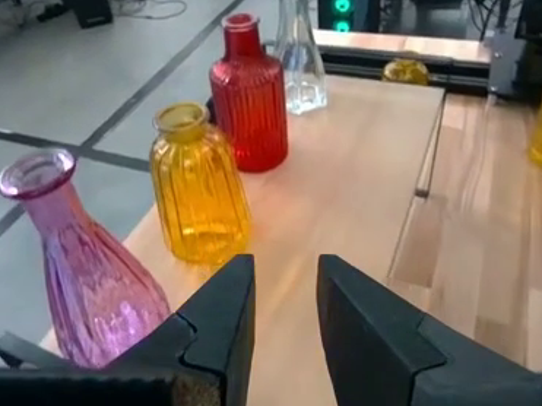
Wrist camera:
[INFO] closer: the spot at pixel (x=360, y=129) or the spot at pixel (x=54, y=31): The spot at pixel (x=360, y=129)
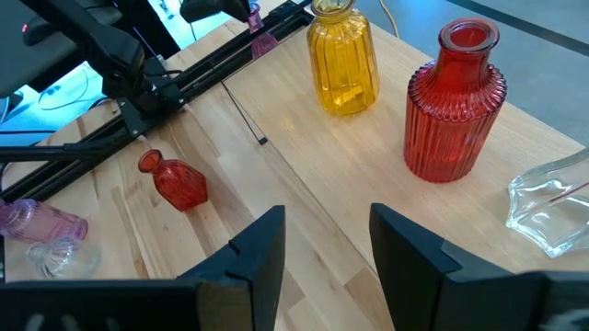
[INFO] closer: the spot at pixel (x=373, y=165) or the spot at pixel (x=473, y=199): The spot at pixel (x=473, y=199)
